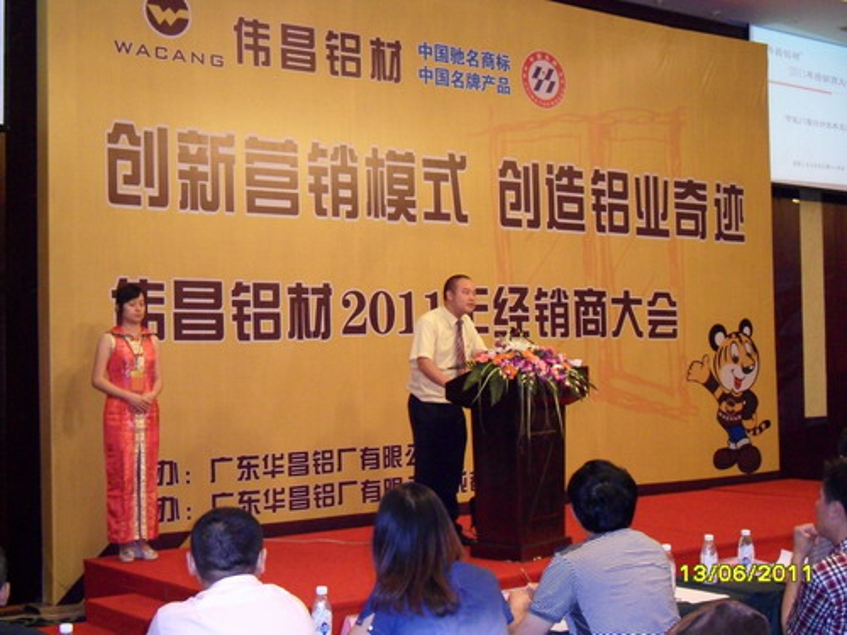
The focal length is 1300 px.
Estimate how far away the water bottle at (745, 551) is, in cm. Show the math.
Edge pixels: (746, 528), (746, 568)
Real size ≈ 14.1 cm
Apparent size = 568 − 528 = 40 px
Distance from the camera = focal length × real size ÷ apparent size = 1300 × 14.1 ÷ 40 = 458.2 cm
